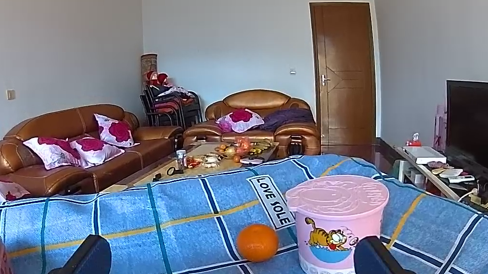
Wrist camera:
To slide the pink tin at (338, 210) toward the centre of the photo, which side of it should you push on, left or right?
right

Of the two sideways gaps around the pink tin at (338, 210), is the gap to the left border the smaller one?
no

